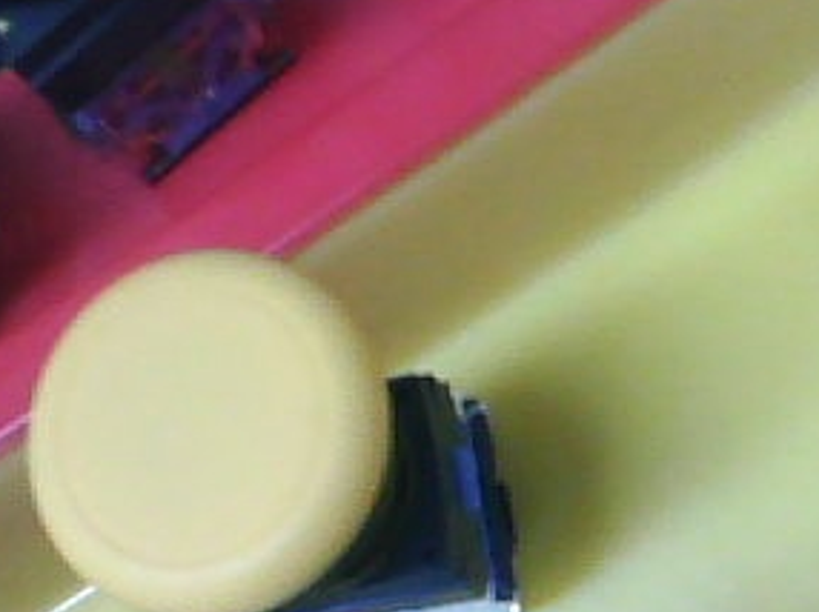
Which side should I shove the yellow cap at (210, 421) from, left or right, so it slides out of the frame across the closer side edge?
1. left 2. right
-> 2
Would panning the wrist camera slightly right bring the yellow cap at (210, 421) nearer the image centre?
1. no 2. yes
-> 1
